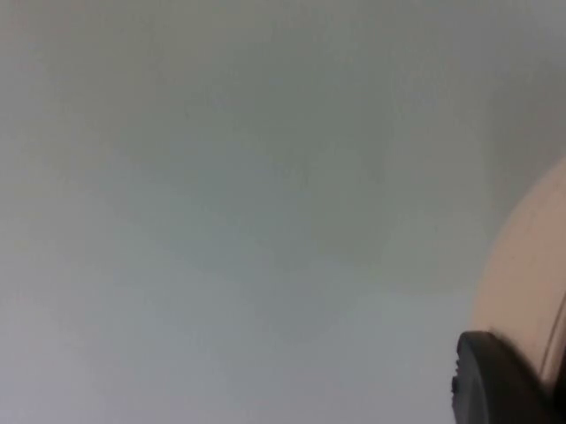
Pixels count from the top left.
The real-world distance between the spot at <63, 76> and the spot at <82, 354> is approximately 12 cm.
Measured from the camera, the spot at <359, 153> is 23 cm away.
As the crow flies, the spot at <286, 212> to the spot at <439, 173> is 7 cm.
The spot at <63, 76> is at a depth of 22 cm.
